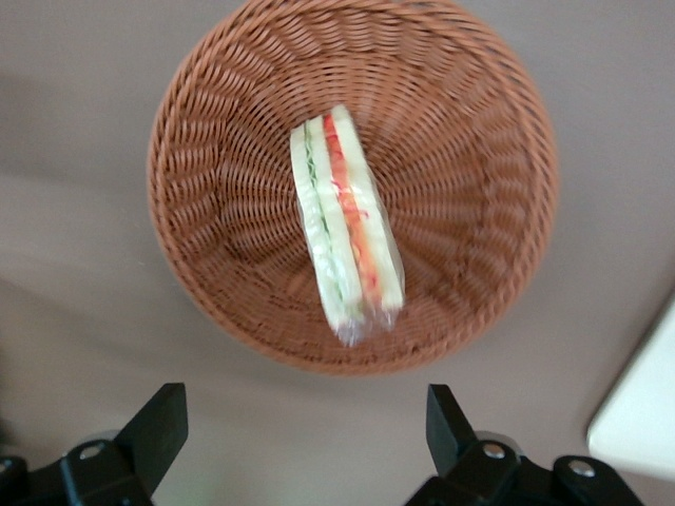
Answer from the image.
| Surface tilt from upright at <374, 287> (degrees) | 55 |
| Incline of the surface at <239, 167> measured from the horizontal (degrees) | 4 |
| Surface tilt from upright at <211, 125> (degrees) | 27 |
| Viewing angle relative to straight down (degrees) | 24 |
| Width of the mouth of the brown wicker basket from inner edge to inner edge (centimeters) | 28 |
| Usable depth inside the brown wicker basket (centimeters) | 5 |
